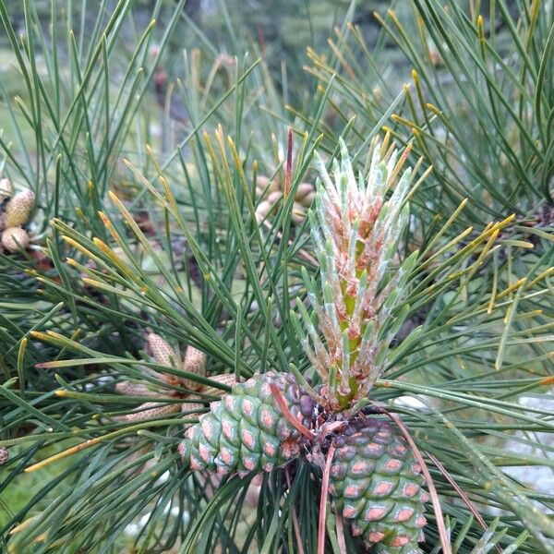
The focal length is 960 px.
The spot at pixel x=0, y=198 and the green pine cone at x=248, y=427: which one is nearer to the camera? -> The green pine cone at x=248, y=427 is closest.
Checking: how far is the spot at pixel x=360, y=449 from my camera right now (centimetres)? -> About 31.8 centimetres.
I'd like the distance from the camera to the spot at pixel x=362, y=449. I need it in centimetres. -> About 31.8 centimetres from the camera.
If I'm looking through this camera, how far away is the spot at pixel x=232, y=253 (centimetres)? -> The camera is 40.8 centimetres from the spot at pixel x=232, y=253.
